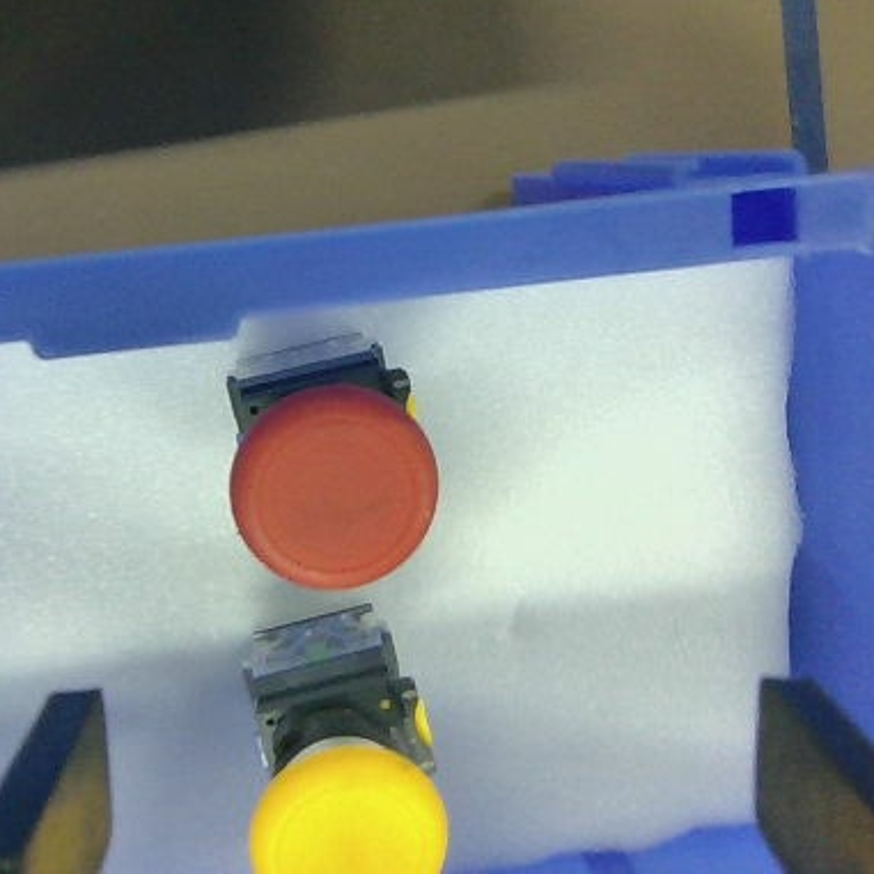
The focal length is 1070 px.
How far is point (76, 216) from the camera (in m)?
0.285
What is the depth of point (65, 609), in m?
0.271
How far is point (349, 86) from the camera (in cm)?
28.5
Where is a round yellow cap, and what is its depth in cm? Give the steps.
Location: (354, 806)
Endpoints: (260, 807), (443, 807)
Size in pixels = 443 - 260 = 183 px
True size: about 3.5 cm
Depth = focal length * true size / size in pixels = 1070 * 3.5 / 183 = 20.5 cm
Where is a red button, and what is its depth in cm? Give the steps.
Location: (333, 478)
Endpoints: (232, 487), (437, 487)
Size in pixels = 437 - 232 = 205 px
True size: about 3.7 cm
Depth = focal length * true size / size in pixels = 1070 * 3.7 / 205 = 19.3 cm
